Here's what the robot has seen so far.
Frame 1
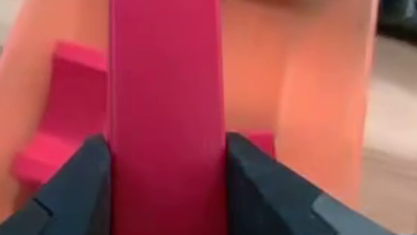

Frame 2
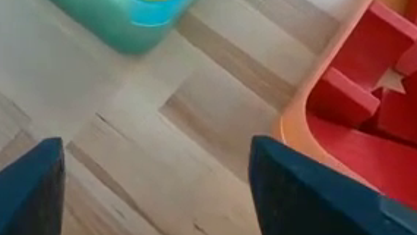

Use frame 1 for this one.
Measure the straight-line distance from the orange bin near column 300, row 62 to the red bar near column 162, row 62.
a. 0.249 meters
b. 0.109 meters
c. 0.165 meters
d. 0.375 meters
c. 0.165 meters
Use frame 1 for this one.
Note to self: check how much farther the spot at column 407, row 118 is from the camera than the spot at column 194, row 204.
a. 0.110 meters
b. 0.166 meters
b. 0.166 meters
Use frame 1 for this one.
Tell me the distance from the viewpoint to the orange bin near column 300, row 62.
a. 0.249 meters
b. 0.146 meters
a. 0.249 meters
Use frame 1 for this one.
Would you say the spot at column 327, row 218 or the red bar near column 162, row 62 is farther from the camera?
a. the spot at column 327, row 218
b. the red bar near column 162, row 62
b. the red bar near column 162, row 62
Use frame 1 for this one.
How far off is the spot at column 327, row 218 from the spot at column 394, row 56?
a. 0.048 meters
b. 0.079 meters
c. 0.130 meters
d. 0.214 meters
d. 0.214 meters
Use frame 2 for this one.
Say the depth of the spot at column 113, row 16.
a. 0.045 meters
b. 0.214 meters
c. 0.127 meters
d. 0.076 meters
b. 0.214 meters
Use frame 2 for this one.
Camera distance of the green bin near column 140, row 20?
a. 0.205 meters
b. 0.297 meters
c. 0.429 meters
a. 0.205 meters
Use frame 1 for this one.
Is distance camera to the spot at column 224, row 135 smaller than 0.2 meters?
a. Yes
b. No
a. Yes
